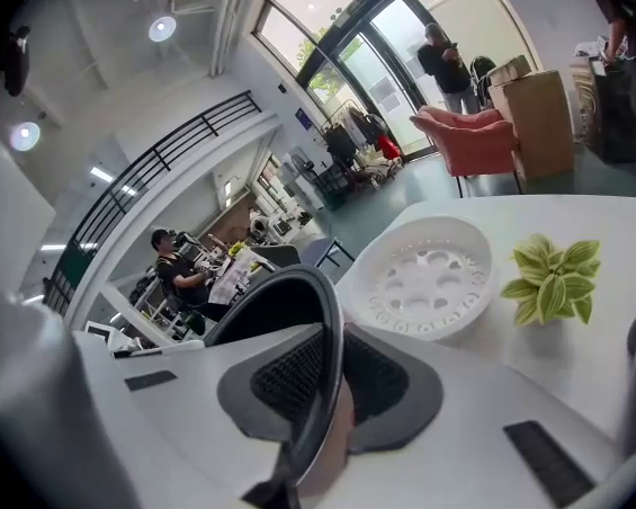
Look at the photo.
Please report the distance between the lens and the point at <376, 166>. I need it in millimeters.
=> 2561 mm
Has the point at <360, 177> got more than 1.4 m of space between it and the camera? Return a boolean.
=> true
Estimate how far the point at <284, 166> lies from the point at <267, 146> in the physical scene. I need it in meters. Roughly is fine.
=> 1.16 m
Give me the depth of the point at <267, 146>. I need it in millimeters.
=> 4398 mm
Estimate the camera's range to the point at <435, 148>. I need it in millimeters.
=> 1997 mm
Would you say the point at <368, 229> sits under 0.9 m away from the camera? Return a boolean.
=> false
